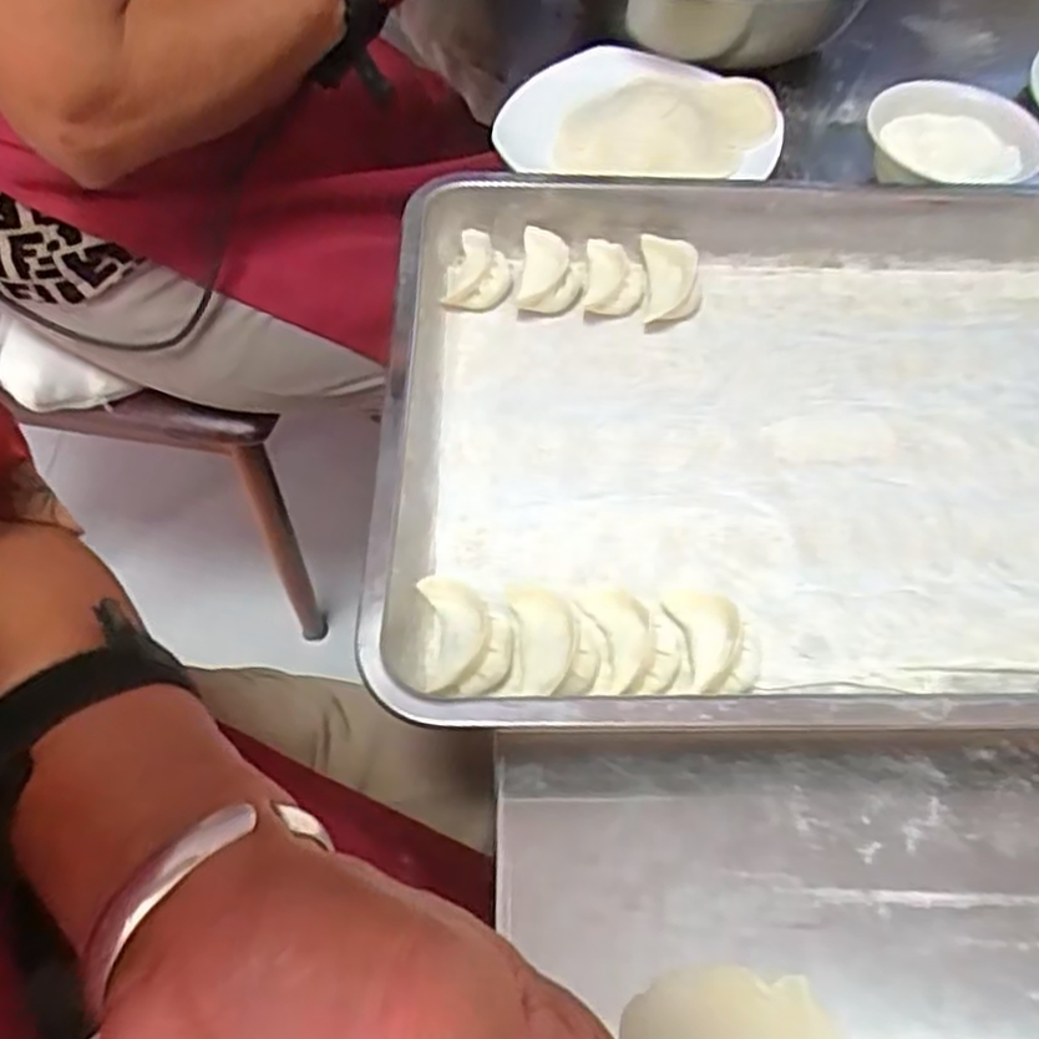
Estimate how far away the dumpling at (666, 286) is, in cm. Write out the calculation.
Edge pixels: (651, 234), (655, 325)
Real size ≈ 5.4 cm
Apparent size = √((655 - 651)² + (325 - 234)²) = 91 px
Focal length ≈ 880 px
Depth = focal length × real size / apparent size = 880 × 5.4 / 91 = 52.2 cm
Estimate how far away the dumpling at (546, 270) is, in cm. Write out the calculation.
Edge pixels: (549, 230), (549, 315)
Real size ≈ 5.0 cm
Apparent size = 315 - 230 = 85 px
Depth = focal length × real size / apparent size = 880 × 5.0 / 85 = 51.8 cm
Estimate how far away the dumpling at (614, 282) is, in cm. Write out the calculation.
Edge pixels: (613, 242), (613, 317)
Real size ≈ 4.4 cm
Apparent size = 317 - 242 = 75 px
Depth = focal length × real size / apparent size = 880 × 4.4 / 75 = 51.6 cm
